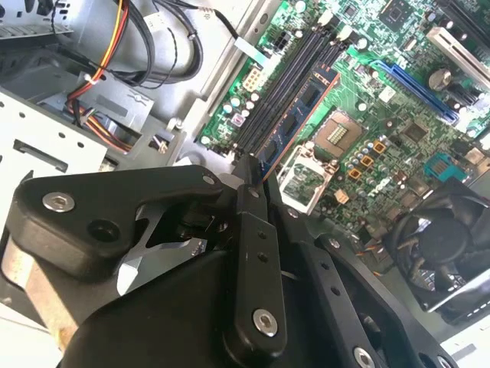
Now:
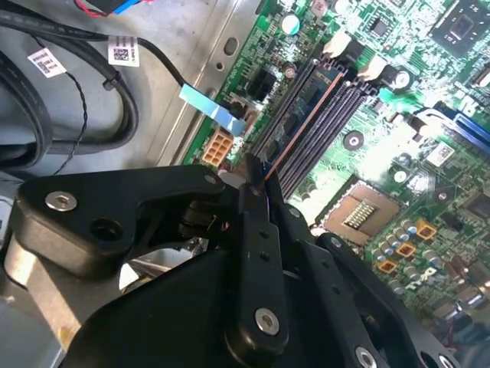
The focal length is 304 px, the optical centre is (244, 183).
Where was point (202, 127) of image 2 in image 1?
[243, 67]
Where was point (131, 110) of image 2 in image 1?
[199, 55]
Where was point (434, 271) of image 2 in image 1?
[386, 182]
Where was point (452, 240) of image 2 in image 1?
[397, 157]
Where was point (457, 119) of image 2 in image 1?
[394, 69]
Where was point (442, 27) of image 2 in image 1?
[385, 13]
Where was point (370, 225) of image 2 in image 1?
[344, 142]
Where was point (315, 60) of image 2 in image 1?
[312, 28]
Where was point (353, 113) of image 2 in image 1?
[334, 61]
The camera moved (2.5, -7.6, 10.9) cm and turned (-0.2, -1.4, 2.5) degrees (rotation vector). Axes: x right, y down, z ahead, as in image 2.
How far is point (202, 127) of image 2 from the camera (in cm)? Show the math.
In image 1: (243, 67)
Lens distortion: small
Without the rotation = (243, 67) rotated by (0.2, 1.4, -2.5) degrees = (245, 66)
Disparity in y = 66 − 127 = -61 px
Pixels from centre = 66 − 183 = -117 px
Depth = (focal length × move down − pixels from centre × move ahead) / disparity = (304 × (-7.6) − (-117) × 10.9) / (-61) = (-2310.4 − (-1275.3)) / (-61) = -1035.1 / (-61) = 17.0 cm
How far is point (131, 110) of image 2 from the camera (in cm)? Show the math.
In image 1: (199, 55)
Lens distortion: small
Without the rotation = (199, 55) rotated by (0.2, 1.4, -2.5) degrees = (201, 56)
Disparity in x = 201 − 131 = 70 px
Pixels from centre = 201 − 244 = -43 px
Depth = (focal length × move right − pixels from centre × move ahead) / disparity = (304 × 2.5 − (-43) × 10.9) / 70 = (760 − (-468.7)) / 70 = 1228.7 / 70 = 17.6 cm
